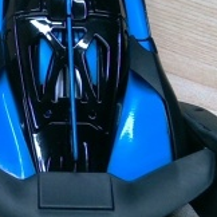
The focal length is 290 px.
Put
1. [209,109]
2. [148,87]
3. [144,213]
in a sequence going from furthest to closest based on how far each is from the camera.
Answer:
1. [209,109]
2. [148,87]
3. [144,213]

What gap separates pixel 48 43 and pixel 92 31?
0.043ft

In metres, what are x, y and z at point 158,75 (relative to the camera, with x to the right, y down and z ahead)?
(0.013, -0.009, 0.086)

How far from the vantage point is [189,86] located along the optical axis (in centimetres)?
13.1

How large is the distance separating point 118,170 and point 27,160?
0.071ft

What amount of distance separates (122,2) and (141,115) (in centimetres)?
3.7

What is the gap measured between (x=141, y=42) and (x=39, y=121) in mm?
40

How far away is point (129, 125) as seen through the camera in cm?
7.7

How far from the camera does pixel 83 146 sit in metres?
0.072

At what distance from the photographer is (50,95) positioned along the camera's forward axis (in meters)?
0.073

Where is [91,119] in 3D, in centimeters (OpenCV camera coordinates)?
(-0.4, 0.3, 7.4)

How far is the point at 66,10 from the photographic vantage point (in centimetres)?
8.0

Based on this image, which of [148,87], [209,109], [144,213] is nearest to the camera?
[144,213]

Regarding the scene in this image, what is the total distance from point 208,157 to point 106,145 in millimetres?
23

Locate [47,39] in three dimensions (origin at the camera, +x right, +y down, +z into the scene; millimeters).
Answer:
(-16, -19, 77)

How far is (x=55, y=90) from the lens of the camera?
7.4 centimetres

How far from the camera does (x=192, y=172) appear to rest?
2.79 inches

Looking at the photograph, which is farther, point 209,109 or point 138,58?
point 209,109

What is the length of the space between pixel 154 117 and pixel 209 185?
0.065ft

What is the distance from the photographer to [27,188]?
59 millimetres

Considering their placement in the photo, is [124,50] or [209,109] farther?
[209,109]

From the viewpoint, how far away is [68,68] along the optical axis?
0.076 m

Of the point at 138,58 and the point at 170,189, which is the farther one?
the point at 138,58
